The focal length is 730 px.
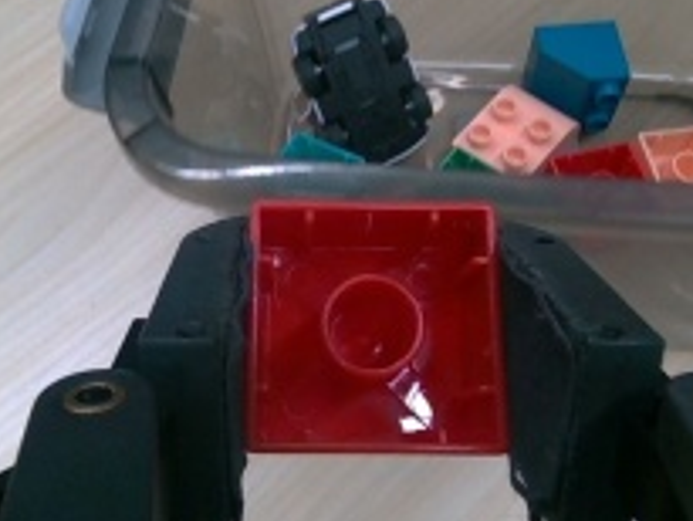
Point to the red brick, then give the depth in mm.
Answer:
(373, 329), 105 mm

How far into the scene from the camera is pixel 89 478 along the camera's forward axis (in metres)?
0.06

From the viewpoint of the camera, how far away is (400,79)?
281 mm

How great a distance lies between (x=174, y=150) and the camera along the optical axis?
16.1 cm

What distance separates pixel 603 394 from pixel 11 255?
0.28 meters

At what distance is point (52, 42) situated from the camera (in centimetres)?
34.7

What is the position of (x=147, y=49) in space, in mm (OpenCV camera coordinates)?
(-49, -52, 176)

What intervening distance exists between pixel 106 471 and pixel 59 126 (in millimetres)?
295

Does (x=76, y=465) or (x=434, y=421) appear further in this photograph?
(x=434, y=421)

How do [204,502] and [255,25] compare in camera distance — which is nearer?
[204,502]

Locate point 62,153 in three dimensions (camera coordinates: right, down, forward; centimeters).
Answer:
(-12.7, -4.8, 31.8)

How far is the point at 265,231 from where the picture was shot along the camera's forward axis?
0.368 ft

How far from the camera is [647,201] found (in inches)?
6.03

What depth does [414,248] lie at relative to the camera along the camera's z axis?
0.12m

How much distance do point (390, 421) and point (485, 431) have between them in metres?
0.01

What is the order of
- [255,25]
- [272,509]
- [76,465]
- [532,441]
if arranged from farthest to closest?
[255,25]
[272,509]
[532,441]
[76,465]

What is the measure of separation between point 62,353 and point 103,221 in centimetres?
5.8

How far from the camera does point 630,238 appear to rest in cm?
15.6
